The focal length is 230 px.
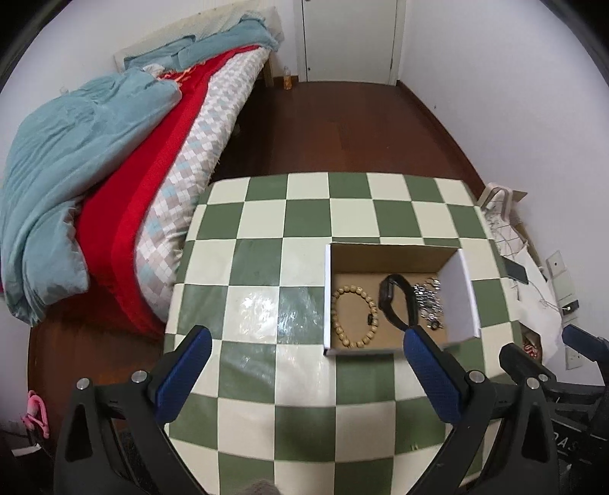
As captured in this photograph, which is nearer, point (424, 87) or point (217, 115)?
point (217, 115)

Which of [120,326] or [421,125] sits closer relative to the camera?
[120,326]

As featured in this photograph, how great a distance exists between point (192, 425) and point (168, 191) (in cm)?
42.5

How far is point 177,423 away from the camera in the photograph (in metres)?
0.225

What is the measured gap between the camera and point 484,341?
0.853 feet

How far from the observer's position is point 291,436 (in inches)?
8.82

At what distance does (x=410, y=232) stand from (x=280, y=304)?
0.235 m

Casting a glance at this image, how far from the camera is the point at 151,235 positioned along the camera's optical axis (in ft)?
1.159

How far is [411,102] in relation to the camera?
1507 mm

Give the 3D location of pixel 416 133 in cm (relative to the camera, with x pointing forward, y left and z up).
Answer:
(124.8, -72.1, 81.7)

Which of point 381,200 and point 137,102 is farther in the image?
point 137,102

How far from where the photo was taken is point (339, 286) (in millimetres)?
316

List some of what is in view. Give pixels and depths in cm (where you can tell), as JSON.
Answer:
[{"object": "silver chain", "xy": [428, 301]}, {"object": "white door", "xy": [348, 38]}, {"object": "open cardboard box", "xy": [463, 297], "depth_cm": 24.2}, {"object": "wooden bead bracelet", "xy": [354, 316]}, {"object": "bed", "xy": [114, 171], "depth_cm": 41.1}, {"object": "black wristband", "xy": [396, 305], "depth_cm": 29.9}]

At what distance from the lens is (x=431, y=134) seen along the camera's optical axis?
125.7cm

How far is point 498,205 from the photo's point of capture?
607 mm

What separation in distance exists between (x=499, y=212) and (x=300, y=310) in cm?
84.1

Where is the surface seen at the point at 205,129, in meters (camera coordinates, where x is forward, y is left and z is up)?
(0.541, 0.283, 0.364)

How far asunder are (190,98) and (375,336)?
2.862 ft
